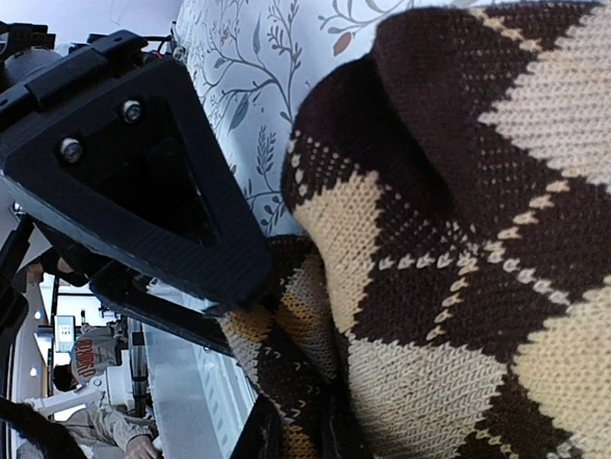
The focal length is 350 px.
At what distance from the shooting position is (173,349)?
34.0 cm

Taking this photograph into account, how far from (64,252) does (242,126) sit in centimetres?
11.2

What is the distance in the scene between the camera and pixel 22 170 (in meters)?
0.070

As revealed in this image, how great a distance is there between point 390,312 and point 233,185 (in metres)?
0.051

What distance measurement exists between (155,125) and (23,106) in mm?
45

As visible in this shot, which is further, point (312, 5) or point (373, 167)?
point (312, 5)

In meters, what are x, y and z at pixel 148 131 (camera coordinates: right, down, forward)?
(-0.048, -0.030, 0.099)

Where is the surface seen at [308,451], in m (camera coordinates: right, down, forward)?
(0.001, 0.051, 0.071)

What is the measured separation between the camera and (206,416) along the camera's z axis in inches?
9.01

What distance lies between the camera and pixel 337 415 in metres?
0.074

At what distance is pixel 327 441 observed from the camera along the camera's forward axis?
0.221 ft

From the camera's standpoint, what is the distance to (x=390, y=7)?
8.8cm

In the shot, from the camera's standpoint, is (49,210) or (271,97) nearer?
(49,210)

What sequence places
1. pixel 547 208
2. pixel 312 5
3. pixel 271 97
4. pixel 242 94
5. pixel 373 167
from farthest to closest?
pixel 242 94 > pixel 271 97 > pixel 312 5 > pixel 373 167 > pixel 547 208

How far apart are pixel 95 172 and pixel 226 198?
4.2 centimetres

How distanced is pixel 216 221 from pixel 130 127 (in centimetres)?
4.2

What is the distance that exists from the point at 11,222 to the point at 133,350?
2.078 ft

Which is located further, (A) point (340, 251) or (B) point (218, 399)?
(B) point (218, 399)

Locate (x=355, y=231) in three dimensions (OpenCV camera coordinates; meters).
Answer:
(0.010, 0.000, 0.067)

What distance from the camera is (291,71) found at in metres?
0.139

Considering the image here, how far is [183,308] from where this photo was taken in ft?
0.409

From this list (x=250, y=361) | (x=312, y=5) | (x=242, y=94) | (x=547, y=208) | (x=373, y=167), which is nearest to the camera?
(x=547, y=208)

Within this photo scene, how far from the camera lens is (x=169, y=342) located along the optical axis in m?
0.356
